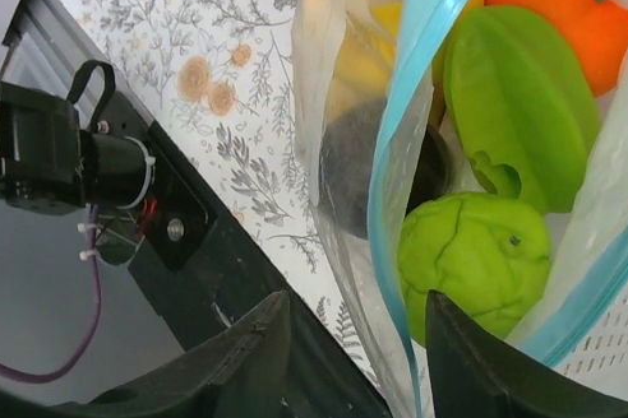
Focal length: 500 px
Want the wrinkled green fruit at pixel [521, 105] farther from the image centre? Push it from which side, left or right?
left
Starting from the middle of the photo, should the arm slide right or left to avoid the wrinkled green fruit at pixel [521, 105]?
left
